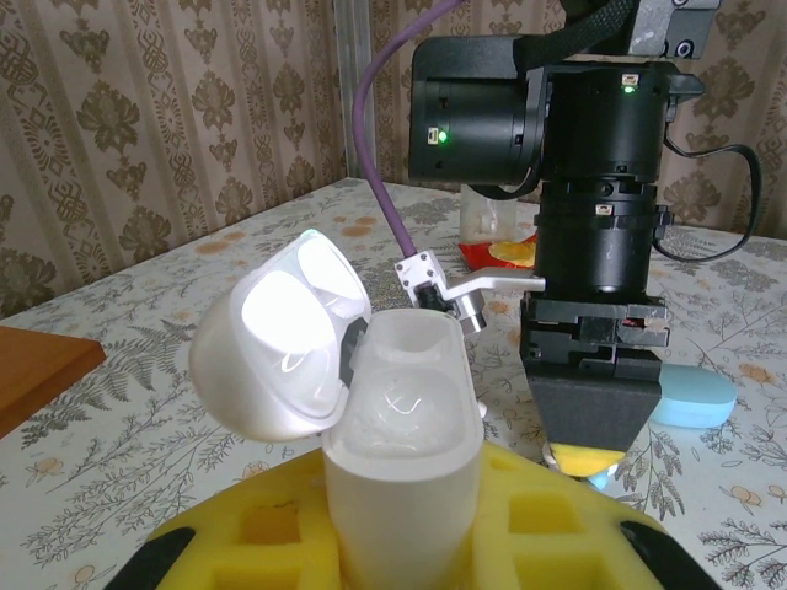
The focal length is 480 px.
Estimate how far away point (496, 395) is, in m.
0.341
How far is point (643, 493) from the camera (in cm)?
26.5
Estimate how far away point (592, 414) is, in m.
0.222
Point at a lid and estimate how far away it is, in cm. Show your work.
Position in the image: (274, 343)
Opposite edges: (238, 282), (338, 418)
Size in pixels = √((338 − 238)² + (418 − 282)²) = 169 px
Actual size ≈ 2.1 cm
Distance from the camera = focal length × actual size / size in pixels = 480 × 2.1 / 169 = 6.0 cm
